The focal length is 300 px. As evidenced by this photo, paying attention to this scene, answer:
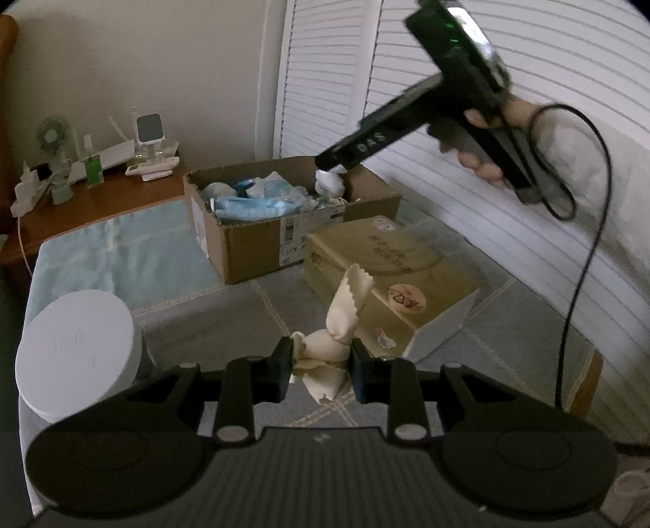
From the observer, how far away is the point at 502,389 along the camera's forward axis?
0.237 ft

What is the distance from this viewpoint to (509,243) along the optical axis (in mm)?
368

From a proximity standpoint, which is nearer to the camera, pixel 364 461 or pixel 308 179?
pixel 364 461

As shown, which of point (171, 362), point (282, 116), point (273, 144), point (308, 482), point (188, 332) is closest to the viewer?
point (308, 482)

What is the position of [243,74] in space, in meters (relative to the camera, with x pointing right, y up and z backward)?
(-0.246, 0.626, -0.787)

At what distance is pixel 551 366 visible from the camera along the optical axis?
0.778ft

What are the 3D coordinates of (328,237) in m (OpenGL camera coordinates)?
(0.006, 0.031, -0.262)

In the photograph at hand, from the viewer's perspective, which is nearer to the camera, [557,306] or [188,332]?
[188,332]

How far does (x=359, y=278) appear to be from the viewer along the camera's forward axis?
0.439ft

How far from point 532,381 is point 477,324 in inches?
3.36

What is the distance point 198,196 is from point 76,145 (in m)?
0.722

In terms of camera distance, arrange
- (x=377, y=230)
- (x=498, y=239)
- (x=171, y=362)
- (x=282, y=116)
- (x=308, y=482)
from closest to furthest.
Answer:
(x=308, y=482) → (x=171, y=362) → (x=377, y=230) → (x=498, y=239) → (x=282, y=116)

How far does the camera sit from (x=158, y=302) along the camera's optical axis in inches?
10.08

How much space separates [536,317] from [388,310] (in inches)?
9.06

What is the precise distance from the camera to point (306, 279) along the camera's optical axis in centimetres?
29.5

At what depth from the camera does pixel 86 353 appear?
131 mm

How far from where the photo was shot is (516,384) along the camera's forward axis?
0.223 m

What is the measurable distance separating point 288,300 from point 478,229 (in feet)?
1.012

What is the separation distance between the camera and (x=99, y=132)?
24.82 inches

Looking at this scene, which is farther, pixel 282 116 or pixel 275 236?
pixel 282 116

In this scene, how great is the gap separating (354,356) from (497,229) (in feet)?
1.205

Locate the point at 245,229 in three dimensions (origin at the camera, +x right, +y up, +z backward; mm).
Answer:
(-65, 37, -254)

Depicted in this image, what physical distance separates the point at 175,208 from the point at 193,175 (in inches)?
3.57
